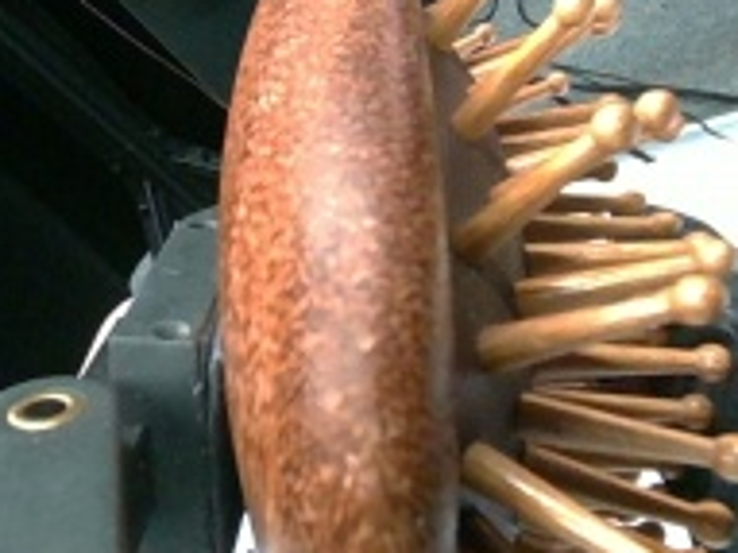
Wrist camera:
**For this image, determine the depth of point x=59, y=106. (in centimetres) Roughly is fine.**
~132 centimetres.

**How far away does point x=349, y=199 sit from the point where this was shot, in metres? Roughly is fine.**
~0.06 metres.

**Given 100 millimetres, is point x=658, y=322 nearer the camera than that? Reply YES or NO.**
YES.

